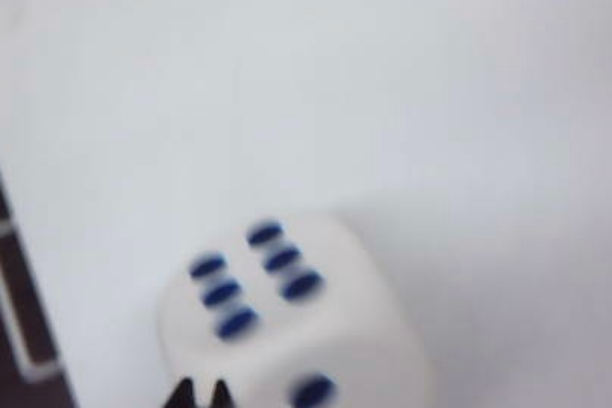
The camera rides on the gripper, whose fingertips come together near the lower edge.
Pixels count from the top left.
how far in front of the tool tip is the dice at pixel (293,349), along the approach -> About 8.5 centimeters
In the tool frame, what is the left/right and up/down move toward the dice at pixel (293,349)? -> Right: 1.6 centimeters / down: 7.9 centimeters
